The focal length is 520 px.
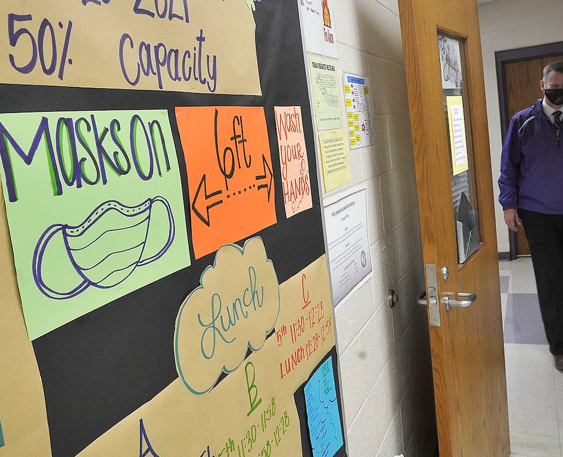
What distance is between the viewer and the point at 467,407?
1.73 m

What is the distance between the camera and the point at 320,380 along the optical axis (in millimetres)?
1127

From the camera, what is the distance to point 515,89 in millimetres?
4744

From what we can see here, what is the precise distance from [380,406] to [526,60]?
426 centimetres

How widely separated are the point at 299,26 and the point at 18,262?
2.60ft

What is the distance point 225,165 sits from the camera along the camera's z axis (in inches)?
31.2

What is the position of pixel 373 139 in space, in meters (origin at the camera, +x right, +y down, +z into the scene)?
(0.29, -0.29, 1.60)

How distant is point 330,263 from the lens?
122 cm

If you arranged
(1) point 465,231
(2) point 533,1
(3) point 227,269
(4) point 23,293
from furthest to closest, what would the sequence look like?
1. (2) point 533,1
2. (1) point 465,231
3. (3) point 227,269
4. (4) point 23,293

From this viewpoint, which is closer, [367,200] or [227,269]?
[227,269]

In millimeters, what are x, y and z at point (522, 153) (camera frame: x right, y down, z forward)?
(1363, -422, 2765)

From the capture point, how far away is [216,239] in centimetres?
78

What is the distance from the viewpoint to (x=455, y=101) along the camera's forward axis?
1.75m

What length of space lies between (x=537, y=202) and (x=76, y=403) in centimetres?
272

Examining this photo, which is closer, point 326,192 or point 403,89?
point 326,192

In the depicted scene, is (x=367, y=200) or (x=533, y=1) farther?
(x=533, y=1)

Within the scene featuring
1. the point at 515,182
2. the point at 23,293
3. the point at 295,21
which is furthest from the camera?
the point at 515,182

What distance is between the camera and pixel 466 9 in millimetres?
1875

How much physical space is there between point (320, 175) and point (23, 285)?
76 cm

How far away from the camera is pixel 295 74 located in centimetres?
104

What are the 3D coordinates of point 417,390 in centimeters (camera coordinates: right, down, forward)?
(53, 62, 203)

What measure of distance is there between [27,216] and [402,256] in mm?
1553

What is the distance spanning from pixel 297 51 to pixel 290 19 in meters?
0.07
